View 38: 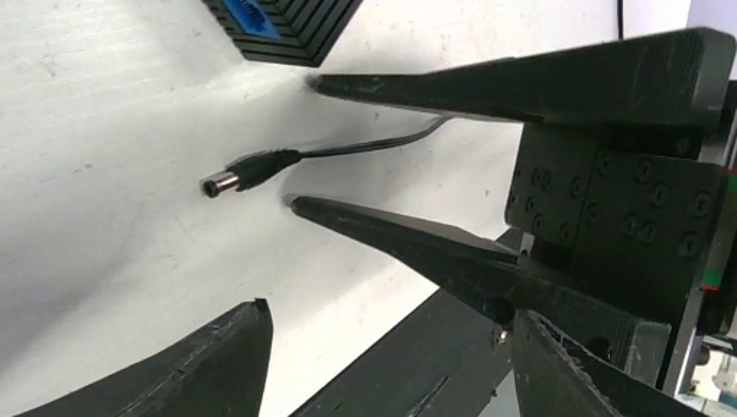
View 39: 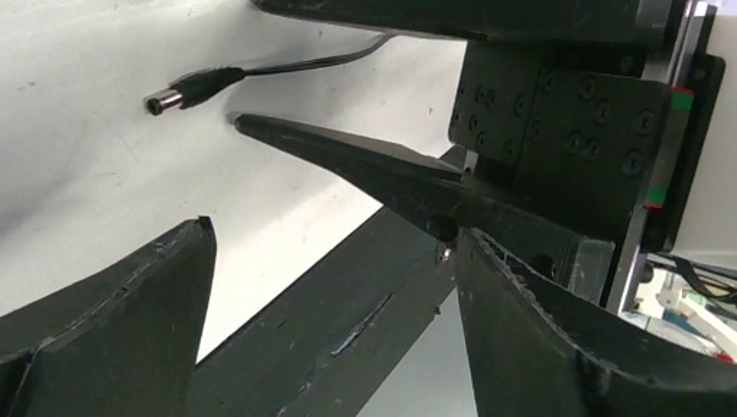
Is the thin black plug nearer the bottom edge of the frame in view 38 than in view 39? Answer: yes
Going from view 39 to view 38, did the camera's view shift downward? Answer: no
